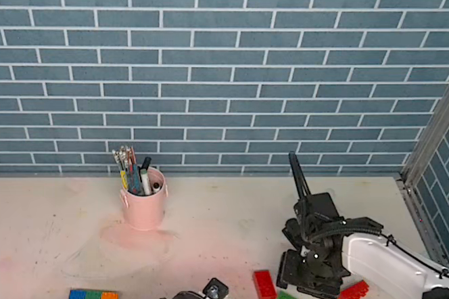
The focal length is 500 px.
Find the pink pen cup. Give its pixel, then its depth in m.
(145, 212), 1.077 m
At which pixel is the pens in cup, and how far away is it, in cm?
(133, 177), 103.6 cm
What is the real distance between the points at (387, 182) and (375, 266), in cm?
68.0
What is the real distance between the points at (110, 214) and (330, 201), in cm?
52.6
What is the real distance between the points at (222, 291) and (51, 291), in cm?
43.1
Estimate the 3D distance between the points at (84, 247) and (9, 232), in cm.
17.8
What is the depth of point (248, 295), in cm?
102.4
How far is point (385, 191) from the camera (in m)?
1.22
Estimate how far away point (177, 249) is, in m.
1.11
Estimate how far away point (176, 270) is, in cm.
106.6
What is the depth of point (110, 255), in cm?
108.3
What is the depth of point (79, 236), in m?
1.11
